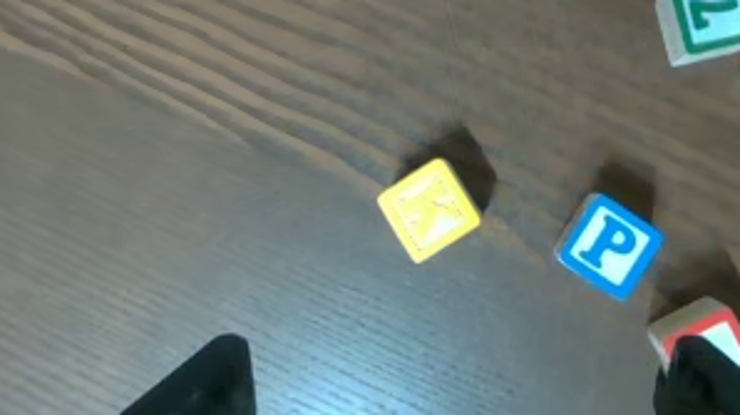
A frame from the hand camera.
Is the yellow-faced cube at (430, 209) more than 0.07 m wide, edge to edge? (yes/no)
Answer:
No.
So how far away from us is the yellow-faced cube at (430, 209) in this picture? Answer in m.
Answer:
Approximately 0.311 m.
